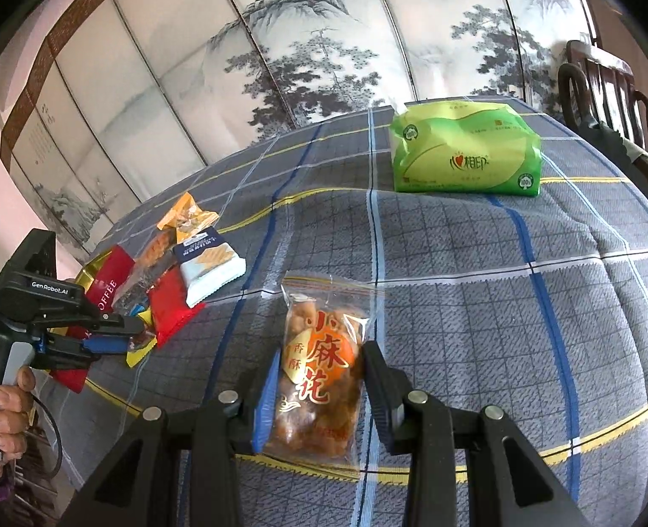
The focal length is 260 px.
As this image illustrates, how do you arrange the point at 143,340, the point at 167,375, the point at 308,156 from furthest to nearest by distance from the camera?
1. the point at 308,156
2. the point at 143,340
3. the point at 167,375

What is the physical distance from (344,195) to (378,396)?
6.66 inches

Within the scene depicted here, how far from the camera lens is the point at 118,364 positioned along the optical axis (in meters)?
0.194

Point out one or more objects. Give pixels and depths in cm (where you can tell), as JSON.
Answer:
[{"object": "clear bag", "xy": [321, 375]}, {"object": "table", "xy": [475, 282], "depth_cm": 13.5}]

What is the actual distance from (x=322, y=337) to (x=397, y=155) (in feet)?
0.524

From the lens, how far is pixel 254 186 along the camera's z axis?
350mm

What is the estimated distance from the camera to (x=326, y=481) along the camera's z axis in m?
0.088

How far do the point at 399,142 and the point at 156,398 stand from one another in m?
0.283

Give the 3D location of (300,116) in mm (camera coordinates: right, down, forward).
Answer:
(-89, -571, 891)

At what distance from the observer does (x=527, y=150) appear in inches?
5.44

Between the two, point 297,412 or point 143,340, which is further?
point 143,340

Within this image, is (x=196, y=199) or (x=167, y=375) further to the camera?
(x=196, y=199)

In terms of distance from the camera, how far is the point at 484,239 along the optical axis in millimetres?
144

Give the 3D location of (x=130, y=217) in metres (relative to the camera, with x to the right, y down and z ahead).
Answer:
(-0.602, -0.153, 0.643)

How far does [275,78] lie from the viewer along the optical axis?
0.777m

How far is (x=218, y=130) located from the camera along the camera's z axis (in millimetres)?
963

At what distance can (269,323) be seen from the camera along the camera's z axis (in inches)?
6.52

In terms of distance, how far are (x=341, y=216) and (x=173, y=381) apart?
18.6cm
